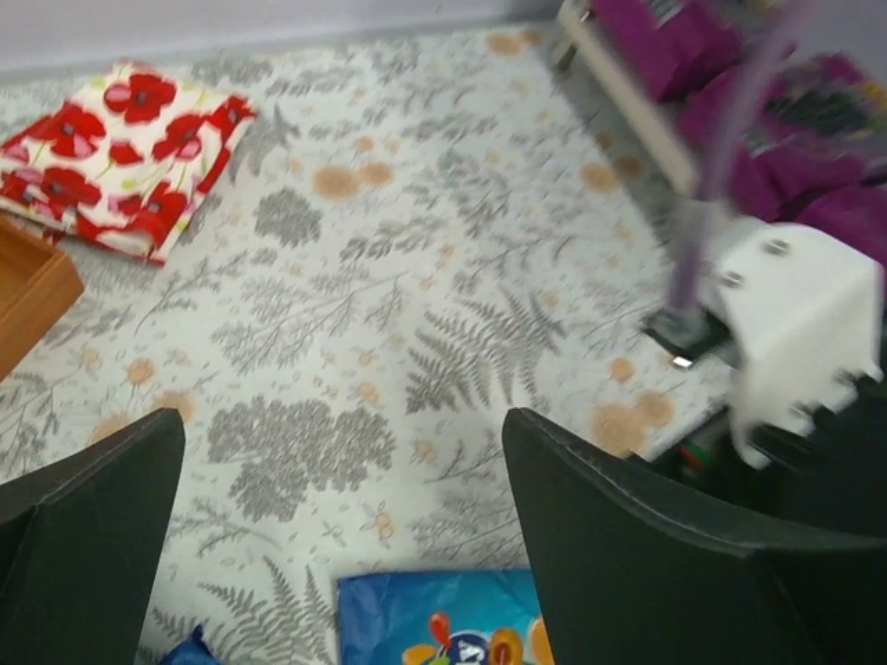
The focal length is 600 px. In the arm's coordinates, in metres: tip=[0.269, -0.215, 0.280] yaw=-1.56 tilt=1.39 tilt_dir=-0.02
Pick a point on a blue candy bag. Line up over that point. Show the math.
Blue candy bag: pixel (419, 617)
Spot straight below the gripper: (288, 571)
Error right in the image ≈ 0.080 m
Error up in the image ≈ -0.026 m
Image right, in the arm's axes = (cos(yaw), sin(yaw)) = (cos(-1.56), sin(-1.56)) = (0.011, -1.000)
Image up, in the arm's axes = (-sin(yaw), cos(yaw)) = (1.000, 0.011)
Move = error right × image right + error up × image up = 0.080 × (0.011, -1.000) + (-0.026) × (1.000, 0.011) = (-0.025, -0.080) m
New position = tip + move = (0.269, -0.215) + (-0.025, -0.080) = (0.244, -0.295) m
Length of the move = √((-0.025)² + (-0.080)²) = 0.084 m
Lined up before moving (within 0.02 m)? 0.084 ≥ 0.02, so no
